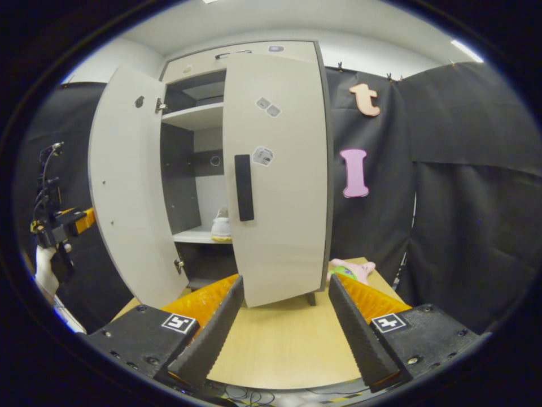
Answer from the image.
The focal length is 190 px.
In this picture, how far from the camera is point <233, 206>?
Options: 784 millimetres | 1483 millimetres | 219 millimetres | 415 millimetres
415 millimetres
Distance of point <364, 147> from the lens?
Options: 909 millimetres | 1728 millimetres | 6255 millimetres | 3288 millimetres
909 millimetres
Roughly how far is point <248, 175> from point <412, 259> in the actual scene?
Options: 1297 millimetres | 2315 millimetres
1297 millimetres
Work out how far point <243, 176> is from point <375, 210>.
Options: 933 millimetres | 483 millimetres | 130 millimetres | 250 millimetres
933 millimetres
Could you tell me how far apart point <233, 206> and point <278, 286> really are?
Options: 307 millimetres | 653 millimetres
307 millimetres
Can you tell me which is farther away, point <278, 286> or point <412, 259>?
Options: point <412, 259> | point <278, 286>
point <412, 259>
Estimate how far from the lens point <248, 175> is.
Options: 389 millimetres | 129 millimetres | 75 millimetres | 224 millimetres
389 millimetres
